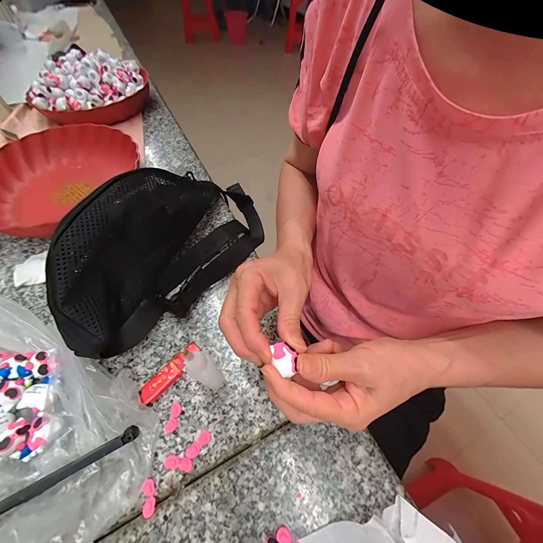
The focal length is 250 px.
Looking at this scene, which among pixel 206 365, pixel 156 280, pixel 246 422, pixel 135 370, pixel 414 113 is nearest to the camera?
pixel 414 113

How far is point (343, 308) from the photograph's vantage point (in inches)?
13.83

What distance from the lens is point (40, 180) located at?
438mm

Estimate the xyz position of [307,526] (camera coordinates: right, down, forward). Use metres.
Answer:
(0.028, 0.200, 0.197)

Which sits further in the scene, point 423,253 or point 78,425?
point 78,425

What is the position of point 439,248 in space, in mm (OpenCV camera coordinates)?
(125, -17, 186)

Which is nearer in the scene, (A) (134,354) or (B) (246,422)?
(B) (246,422)

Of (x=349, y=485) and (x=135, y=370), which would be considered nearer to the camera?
(x=349, y=485)

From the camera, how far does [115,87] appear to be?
515 mm

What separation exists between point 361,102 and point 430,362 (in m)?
0.206

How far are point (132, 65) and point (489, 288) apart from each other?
806 mm

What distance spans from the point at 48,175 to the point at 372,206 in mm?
553

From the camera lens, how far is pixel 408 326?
0.986ft

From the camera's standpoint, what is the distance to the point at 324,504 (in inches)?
8.05

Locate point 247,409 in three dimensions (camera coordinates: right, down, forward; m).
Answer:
(-0.024, 0.136, 0.247)

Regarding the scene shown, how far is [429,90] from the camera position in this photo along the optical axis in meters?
0.148

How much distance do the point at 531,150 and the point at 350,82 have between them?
0.424 feet

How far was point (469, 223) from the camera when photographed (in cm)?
16.6

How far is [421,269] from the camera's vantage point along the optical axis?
208 millimetres

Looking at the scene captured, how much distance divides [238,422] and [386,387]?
0.143 metres

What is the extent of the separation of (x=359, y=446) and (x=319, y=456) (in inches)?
1.48

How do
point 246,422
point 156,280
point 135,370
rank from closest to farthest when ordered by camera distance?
point 246,422
point 135,370
point 156,280

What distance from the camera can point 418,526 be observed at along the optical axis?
0.632ft
